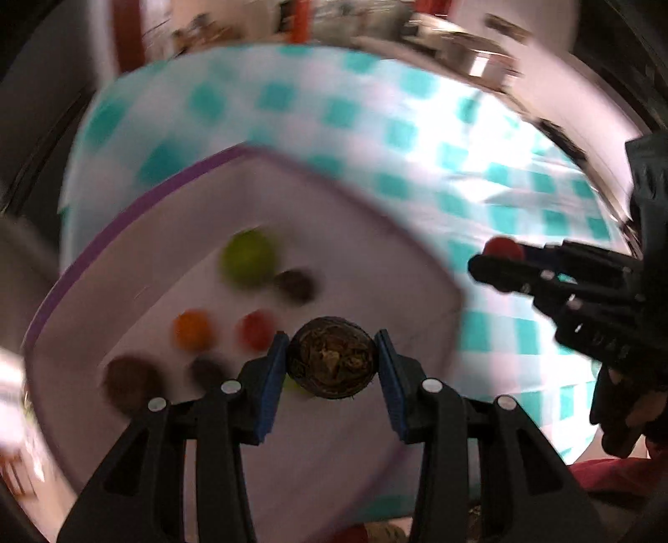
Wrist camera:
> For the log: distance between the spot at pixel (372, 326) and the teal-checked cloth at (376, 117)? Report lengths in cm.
Just about 34.5 centimetres.
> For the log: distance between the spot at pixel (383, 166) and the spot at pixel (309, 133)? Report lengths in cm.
Just about 13.5 centimetres.
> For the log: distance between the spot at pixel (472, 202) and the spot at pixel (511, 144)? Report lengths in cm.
Just about 18.2 centimetres.
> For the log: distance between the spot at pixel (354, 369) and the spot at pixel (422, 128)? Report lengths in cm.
Just about 44.8 centimetres.
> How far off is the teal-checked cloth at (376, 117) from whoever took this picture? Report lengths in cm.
37.7 centimetres, roughly.
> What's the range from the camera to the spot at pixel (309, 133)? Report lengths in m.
0.376 metres or so.
